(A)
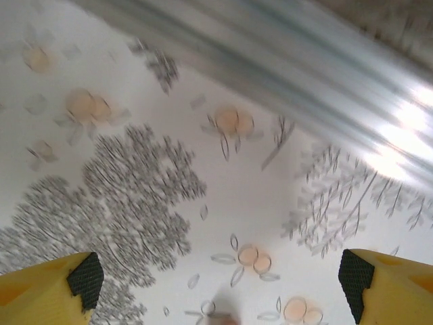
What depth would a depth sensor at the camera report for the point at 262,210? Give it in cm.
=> 11.8
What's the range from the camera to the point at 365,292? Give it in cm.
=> 8.0
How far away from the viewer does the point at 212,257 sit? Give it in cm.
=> 11.9
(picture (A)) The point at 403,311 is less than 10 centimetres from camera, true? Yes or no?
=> Yes.
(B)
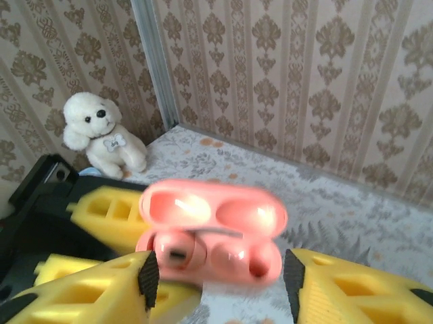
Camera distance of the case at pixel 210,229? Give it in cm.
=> 11.0
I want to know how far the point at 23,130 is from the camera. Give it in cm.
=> 58.7
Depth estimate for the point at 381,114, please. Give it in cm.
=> 50.1
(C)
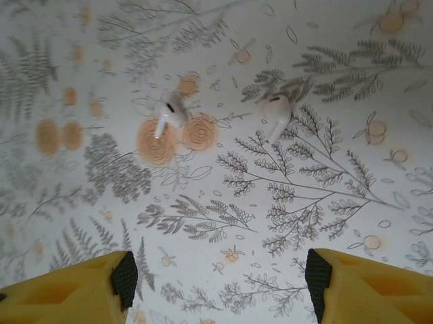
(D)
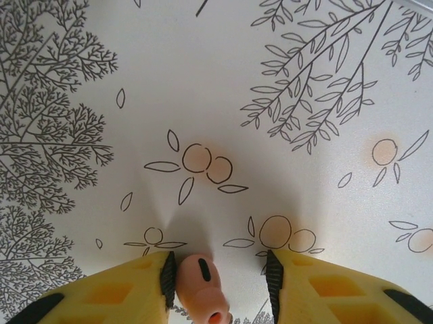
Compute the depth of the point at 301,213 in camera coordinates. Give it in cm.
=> 8.8
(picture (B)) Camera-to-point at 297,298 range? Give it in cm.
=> 8.2
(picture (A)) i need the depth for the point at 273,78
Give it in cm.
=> 10.9
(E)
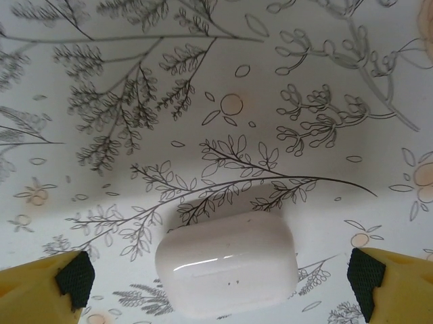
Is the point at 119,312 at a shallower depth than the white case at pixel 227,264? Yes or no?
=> No.
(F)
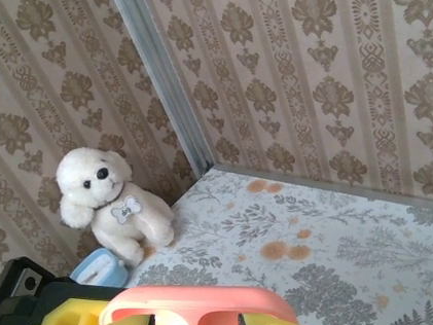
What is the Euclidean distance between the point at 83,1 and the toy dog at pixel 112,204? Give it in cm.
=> 36.7
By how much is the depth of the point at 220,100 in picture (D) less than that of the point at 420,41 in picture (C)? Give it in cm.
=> 6.7
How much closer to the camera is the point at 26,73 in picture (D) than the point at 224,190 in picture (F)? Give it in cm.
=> 73.9
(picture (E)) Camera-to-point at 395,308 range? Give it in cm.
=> 7.2
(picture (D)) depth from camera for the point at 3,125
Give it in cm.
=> 8.0
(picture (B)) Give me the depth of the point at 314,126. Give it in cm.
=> 60.6
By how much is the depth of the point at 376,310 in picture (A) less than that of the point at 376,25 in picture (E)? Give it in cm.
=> 2.6
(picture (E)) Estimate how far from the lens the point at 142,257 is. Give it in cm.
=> 12.7
